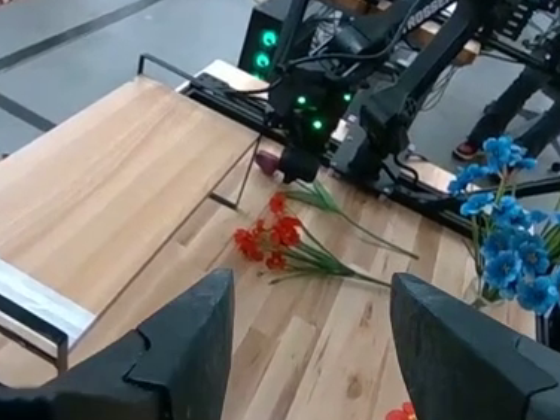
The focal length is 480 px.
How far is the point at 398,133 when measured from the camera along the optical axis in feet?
2.75

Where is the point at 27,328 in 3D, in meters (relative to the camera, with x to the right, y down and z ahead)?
(-0.192, 0.090, 0.362)

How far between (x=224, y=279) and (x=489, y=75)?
13.362 feet

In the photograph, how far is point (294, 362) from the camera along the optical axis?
0.61 m

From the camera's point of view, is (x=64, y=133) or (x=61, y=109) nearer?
(x=64, y=133)

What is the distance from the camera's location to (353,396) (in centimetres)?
59.6

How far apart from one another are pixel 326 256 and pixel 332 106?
0.736 feet

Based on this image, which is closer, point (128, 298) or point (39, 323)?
point (39, 323)

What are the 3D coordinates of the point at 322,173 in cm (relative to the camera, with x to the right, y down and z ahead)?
(7.9, -6.8, 90.2)

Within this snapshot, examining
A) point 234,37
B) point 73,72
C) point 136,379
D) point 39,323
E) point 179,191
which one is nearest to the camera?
point 136,379

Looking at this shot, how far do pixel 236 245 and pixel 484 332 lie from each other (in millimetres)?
649

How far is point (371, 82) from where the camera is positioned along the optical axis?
84.0cm

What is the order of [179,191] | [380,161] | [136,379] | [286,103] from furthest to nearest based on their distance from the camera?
[380,161] → [286,103] → [179,191] → [136,379]

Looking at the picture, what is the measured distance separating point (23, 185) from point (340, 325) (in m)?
0.43

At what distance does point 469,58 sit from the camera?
1.67m

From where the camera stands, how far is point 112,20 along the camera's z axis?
2800mm

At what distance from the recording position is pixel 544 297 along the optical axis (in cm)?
43.0

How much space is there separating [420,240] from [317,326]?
29.2 centimetres

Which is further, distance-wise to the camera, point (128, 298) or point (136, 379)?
point (128, 298)

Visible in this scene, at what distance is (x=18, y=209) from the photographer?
0.47m

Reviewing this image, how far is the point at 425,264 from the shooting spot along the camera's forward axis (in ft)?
2.64

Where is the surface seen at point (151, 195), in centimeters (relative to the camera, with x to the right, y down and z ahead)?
(-14.2, -1.6, 53.2)

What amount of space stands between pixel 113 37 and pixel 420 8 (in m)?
2.40
